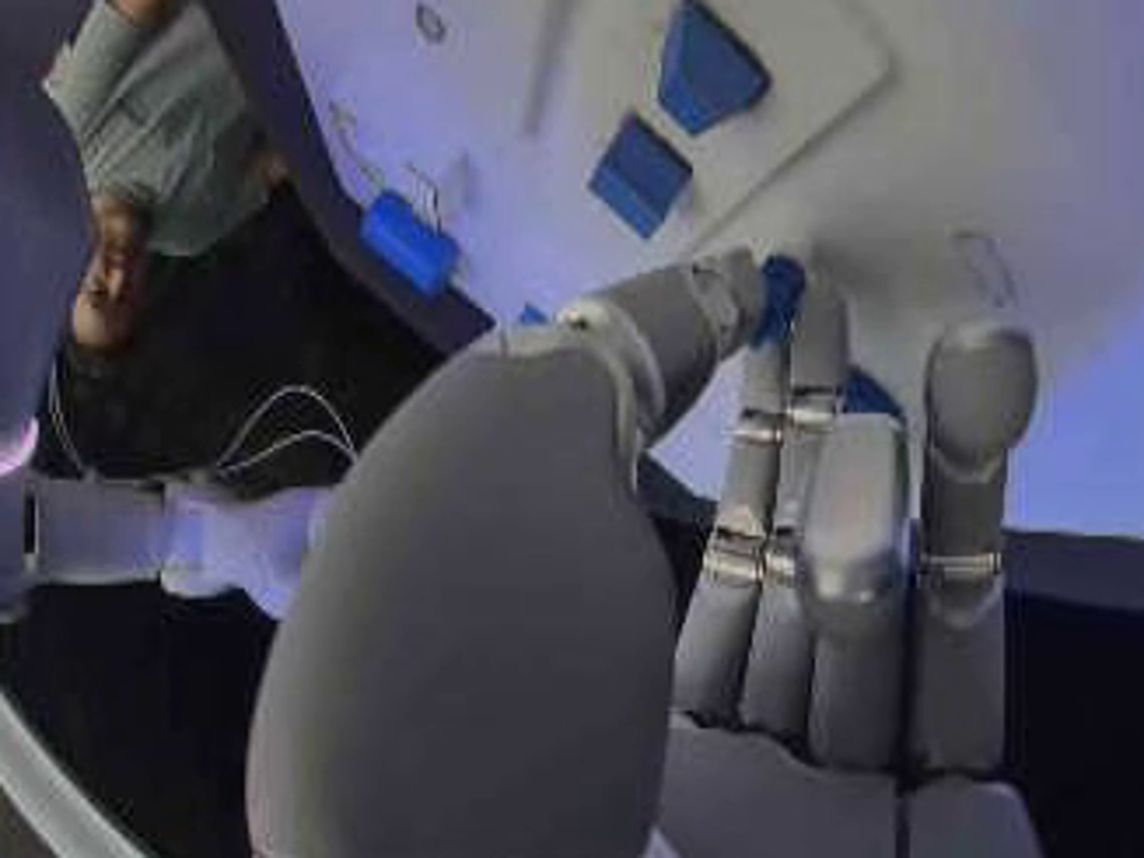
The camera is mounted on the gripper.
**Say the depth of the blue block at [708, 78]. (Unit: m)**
Its depth is about 0.082 m.

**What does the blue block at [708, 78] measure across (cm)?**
My estimate is 1.9 cm.

